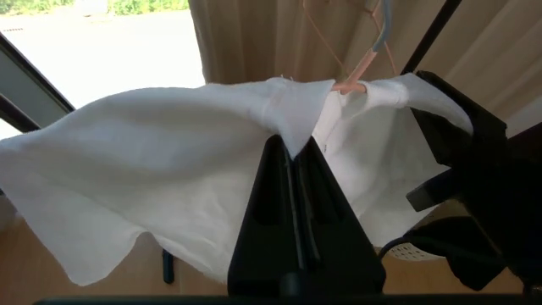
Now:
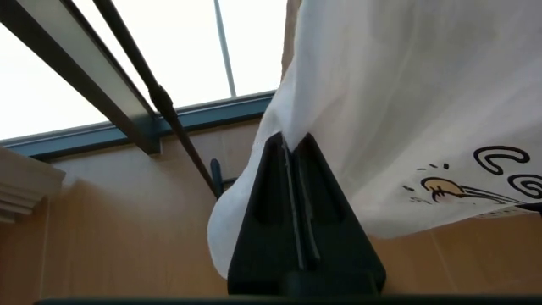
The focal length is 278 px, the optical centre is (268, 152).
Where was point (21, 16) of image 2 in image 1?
out of view
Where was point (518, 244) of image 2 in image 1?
[449, 287]
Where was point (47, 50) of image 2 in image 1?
out of view
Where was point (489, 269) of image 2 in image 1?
out of view
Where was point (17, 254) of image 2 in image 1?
out of view
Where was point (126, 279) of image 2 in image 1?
out of view
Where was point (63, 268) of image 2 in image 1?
out of view
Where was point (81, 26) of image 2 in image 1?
[33, 80]
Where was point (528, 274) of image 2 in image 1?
out of view
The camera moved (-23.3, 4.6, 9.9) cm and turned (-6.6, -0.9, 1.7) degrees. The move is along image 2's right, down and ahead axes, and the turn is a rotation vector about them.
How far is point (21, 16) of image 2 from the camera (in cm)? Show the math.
Same point in image 1: out of view, so can't triangulate
Depth ≈ 60.6 cm
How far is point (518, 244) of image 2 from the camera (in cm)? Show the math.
Same point in image 1: (449, 287)
Lens distortion: small
Corrected for the turn = (449, 287) rotated by (6.6, 0.9, -1.7) degrees = (450, 245)
Disparity in x = 450 − 518 = -68 px
Pixels from centre = 450 − 268 = 182 px
Depth = (focal length × move right − pixels from centre × move ahead) ÷ disparity = (278 × (-23.3) − 182 × 9.9) ÷ (-68) = (-6477.4 − 1801.8) ÷ (-68) = -8279.2 ÷ (-68) = 121.8 cm
